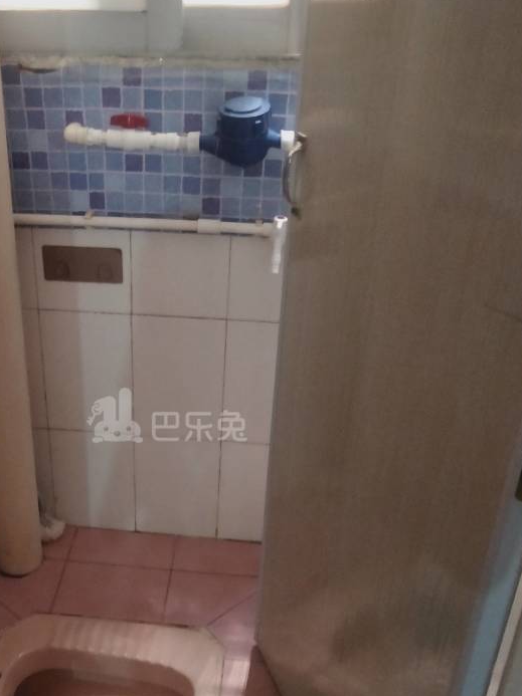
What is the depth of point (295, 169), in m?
1.095
